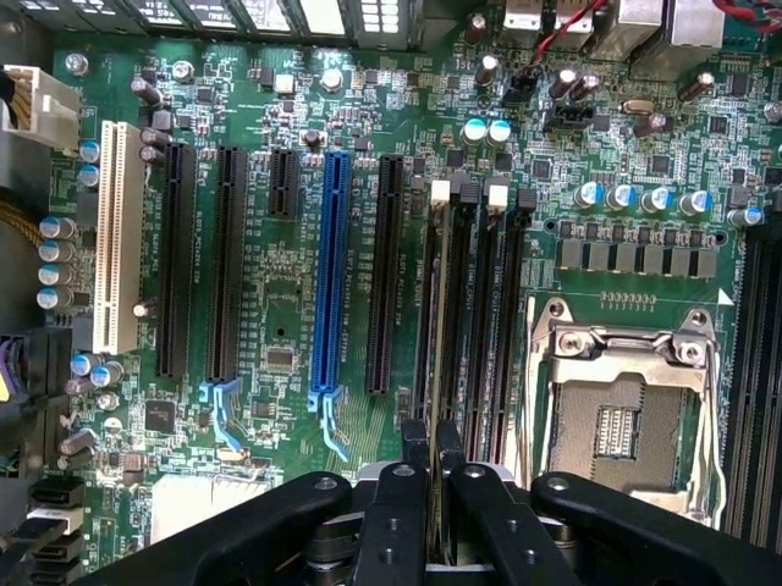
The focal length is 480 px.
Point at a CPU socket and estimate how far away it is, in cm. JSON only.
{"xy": [617, 416], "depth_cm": 18.6}
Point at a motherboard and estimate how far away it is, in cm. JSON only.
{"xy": [282, 307], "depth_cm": 18.9}
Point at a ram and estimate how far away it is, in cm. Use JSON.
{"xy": [438, 344], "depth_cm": 18.3}
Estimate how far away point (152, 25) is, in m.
0.178
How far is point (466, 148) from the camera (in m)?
0.185
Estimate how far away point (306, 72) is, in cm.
18.5
